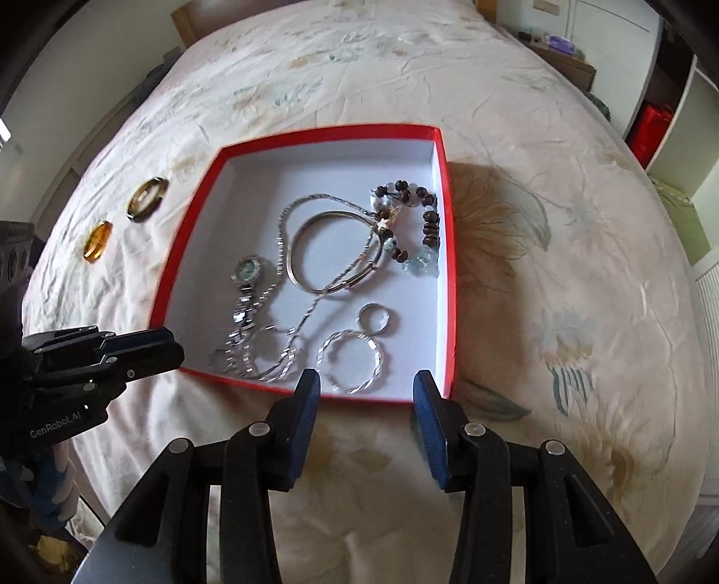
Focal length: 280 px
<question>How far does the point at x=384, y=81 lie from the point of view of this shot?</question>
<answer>29.1 cm.</answer>
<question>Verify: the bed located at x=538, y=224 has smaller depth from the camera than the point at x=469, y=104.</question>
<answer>Yep.</answer>
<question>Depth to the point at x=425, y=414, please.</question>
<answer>9.2 cm.</answer>
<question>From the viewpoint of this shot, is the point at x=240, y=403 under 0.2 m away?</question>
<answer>Yep.</answer>
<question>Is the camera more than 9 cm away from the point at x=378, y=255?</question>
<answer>Yep.</answer>
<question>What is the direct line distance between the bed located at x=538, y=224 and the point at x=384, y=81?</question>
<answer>29.6 cm.</answer>
